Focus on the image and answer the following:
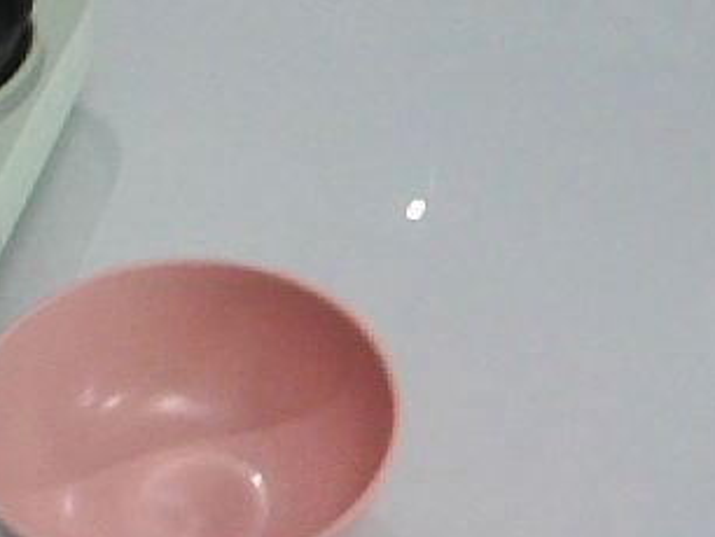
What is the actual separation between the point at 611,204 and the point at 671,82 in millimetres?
121

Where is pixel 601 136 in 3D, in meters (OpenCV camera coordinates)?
(0.121, -0.065, 0.590)

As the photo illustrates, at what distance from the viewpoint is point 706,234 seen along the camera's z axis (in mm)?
534

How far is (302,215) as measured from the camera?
52.4cm

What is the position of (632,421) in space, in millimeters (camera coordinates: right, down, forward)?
(103, 58, 441)

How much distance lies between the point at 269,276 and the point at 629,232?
0.204 metres

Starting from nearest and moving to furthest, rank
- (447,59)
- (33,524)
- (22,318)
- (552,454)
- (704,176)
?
(33,524) → (22,318) → (552,454) → (704,176) → (447,59)

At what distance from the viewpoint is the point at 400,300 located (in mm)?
484

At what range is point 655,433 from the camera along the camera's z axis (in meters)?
0.437

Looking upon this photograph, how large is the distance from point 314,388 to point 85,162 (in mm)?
204

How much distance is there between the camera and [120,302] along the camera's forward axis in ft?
1.257

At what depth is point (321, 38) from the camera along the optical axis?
645 millimetres

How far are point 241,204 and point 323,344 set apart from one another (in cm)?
14.6

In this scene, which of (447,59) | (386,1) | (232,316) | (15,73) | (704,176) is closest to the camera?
(232,316)

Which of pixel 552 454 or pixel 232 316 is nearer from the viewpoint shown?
pixel 232 316

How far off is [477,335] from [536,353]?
2.4cm

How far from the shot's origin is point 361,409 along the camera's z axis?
391 millimetres

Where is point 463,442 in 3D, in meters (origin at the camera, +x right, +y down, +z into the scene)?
(0.039, 0.064, 0.426)

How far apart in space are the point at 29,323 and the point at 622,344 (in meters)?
0.238

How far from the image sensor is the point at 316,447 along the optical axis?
39.6 centimetres

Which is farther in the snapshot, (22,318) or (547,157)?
(547,157)

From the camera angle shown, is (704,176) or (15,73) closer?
(15,73)

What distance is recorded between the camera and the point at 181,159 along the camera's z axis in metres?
0.550
